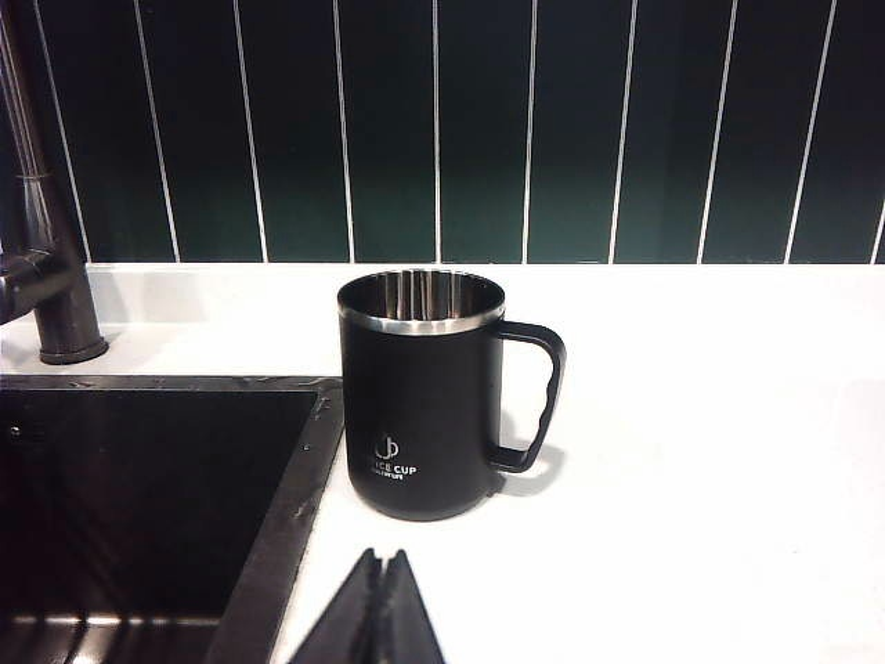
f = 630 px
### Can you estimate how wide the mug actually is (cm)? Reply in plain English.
Measured across, the mug comes to 10.4 cm.

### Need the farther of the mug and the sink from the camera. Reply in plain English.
As for the mug and the sink, the farther away is the sink.

